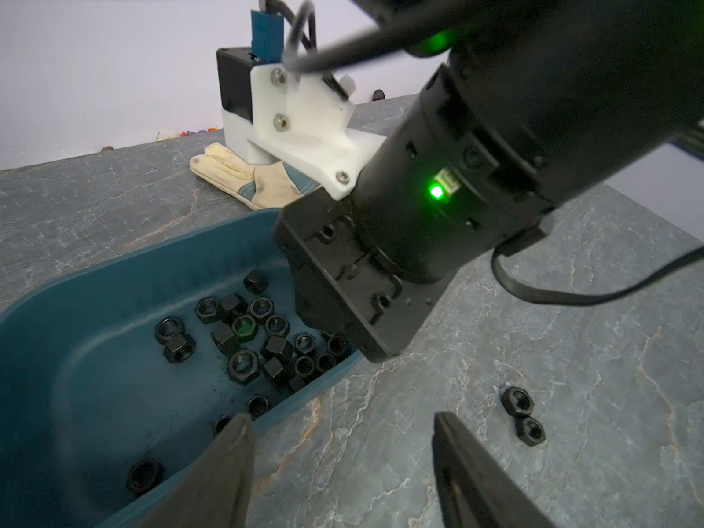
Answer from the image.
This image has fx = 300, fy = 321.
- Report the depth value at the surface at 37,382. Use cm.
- 19.7 centimetres
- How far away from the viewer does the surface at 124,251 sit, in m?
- 0.307 metres
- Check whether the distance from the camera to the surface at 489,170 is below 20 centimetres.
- yes
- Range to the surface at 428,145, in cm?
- 8.5 centimetres
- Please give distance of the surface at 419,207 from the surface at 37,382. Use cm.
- 27.8 centimetres
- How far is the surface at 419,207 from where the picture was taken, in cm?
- 9.3 centimetres
